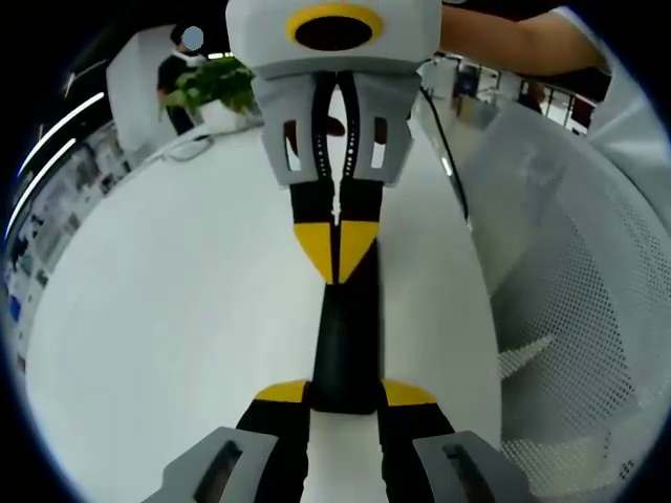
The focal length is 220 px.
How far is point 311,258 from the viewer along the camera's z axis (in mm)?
143

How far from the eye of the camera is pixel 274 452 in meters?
0.049

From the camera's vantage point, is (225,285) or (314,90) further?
(225,285)

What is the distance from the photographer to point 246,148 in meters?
0.404

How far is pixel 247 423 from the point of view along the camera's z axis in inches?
2.47

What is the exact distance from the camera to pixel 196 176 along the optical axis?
33.7cm

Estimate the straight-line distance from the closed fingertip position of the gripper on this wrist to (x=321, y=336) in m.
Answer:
0.028

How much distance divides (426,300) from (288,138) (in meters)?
0.148

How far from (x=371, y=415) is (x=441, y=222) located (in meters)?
0.198

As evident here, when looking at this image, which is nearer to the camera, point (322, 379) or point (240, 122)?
point (322, 379)

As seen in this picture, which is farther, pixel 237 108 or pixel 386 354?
pixel 237 108

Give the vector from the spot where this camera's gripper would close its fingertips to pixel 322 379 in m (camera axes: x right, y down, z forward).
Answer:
(-0.013, 0.019, 0.004)

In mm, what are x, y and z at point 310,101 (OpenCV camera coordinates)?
(-18, -85, 87)

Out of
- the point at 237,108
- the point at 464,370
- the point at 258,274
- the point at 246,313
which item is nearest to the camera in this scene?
the point at 464,370

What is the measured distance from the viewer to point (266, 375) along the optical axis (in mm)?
130

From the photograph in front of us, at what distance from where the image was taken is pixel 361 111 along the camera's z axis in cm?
9.2

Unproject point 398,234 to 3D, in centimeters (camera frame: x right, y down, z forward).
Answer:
(5.0, -3.6, 21.2)

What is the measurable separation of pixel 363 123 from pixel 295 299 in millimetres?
131

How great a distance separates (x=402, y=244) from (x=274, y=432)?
0.181 meters

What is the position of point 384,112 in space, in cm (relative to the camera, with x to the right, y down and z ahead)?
(1.9, -8.2, 9.3)

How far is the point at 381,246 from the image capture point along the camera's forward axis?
7.93 inches

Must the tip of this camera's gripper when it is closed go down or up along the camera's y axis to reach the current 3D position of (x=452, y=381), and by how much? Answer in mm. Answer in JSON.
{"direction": "down", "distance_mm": 24}

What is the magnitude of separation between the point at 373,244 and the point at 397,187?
11.8 centimetres

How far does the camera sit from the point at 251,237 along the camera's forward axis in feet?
0.699

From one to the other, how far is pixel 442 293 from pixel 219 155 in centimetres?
51.9

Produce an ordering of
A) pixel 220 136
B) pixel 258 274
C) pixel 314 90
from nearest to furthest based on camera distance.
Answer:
pixel 314 90
pixel 258 274
pixel 220 136

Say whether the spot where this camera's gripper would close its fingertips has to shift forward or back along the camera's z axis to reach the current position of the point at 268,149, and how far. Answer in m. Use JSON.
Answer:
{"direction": "back", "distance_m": 0.021}
